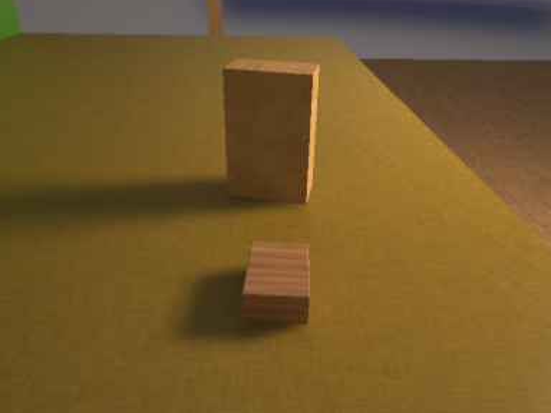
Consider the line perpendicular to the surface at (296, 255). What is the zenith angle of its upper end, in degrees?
0°

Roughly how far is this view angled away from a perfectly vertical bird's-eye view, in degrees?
60°

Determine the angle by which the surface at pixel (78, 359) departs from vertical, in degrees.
90°

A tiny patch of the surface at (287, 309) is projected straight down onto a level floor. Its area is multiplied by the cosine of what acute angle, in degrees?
90°

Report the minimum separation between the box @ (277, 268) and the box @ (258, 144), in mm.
128 millimetres

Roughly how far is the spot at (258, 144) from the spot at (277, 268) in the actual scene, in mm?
186 millimetres

